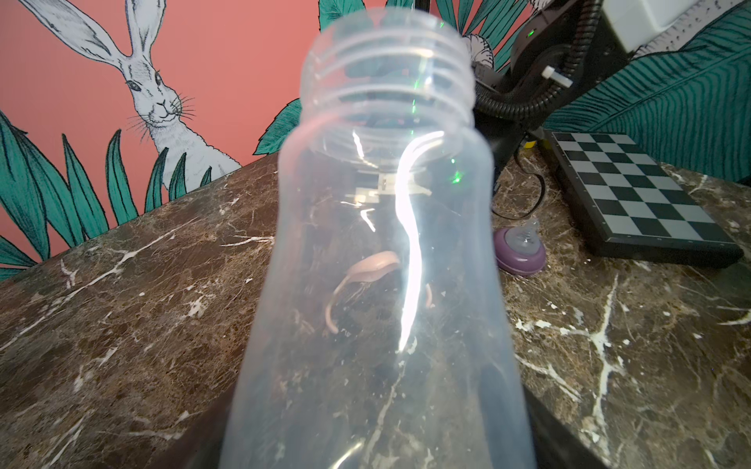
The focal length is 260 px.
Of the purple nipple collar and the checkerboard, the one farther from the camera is the checkerboard.
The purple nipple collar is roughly 59mm across.
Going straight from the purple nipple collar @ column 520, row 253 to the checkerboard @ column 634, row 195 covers 217mm.
